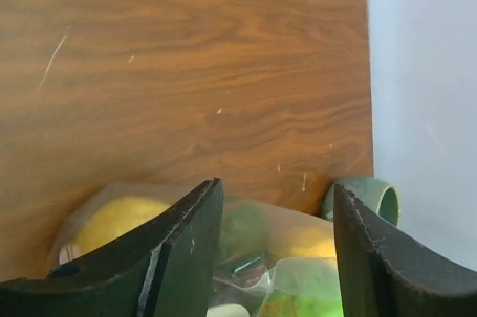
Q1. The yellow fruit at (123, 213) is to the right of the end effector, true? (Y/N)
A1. N

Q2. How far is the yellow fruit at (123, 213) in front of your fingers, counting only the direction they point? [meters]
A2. 0.064 m

